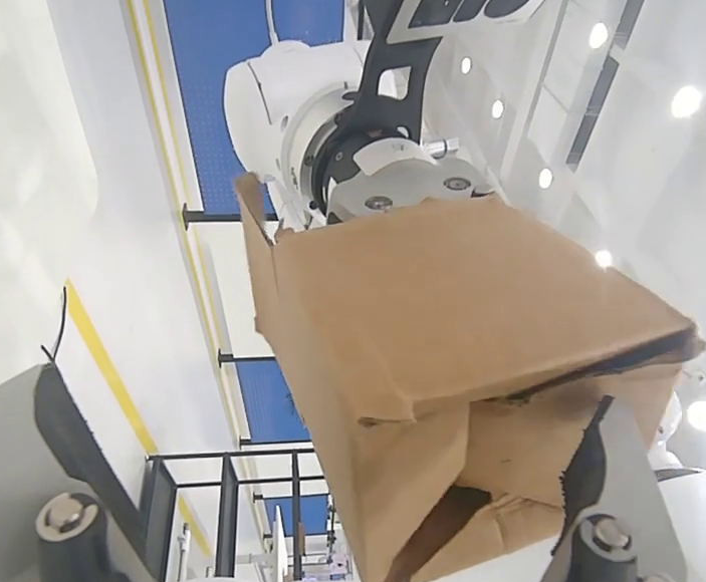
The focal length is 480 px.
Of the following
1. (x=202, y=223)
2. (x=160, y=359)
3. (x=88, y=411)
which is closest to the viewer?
(x=88, y=411)

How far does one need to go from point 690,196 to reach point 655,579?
533.4 centimetres

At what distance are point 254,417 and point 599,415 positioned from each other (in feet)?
15.12

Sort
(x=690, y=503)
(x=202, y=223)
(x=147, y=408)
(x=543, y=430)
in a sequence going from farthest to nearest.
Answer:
(x=202, y=223), (x=147, y=408), (x=690, y=503), (x=543, y=430)

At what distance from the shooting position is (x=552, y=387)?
10.8 cm

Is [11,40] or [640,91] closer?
[11,40]

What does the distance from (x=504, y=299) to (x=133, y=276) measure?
2.46 m

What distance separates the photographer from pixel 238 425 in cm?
446.5

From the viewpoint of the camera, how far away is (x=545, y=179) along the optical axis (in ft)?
19.59

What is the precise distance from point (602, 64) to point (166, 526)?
5761 mm

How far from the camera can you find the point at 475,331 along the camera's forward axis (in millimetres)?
103

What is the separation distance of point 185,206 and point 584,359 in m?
3.47

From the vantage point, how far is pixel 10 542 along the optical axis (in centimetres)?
6.8

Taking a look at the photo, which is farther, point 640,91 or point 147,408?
point 640,91

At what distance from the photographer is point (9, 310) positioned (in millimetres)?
335

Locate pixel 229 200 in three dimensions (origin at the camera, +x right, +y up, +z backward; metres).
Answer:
(-0.811, 0.588, -3.287)

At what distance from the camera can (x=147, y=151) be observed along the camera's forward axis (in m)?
2.71

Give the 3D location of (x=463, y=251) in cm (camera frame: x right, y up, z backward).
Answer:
(3.0, 1.0, -13.3)

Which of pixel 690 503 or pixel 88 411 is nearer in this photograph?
pixel 690 503

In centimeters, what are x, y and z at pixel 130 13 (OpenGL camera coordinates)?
(-109.6, 135.9, -254.3)

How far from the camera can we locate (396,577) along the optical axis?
4.85 inches

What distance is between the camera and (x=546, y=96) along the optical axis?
19.542 ft

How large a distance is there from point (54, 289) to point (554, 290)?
42.4 centimetres
